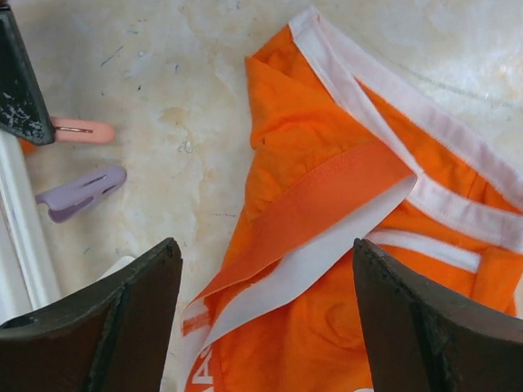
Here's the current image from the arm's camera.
Can u tell how long the purple clip is
[inches] Answer in a sentence. -> The true length of the purple clip, not its pixel size, is 2.3 inches.
Work out how far the purple clip is from the camera's viewpoint. [inches] Answer in a sentence. -> The image puts the purple clip at a depth of 10.3 inches.
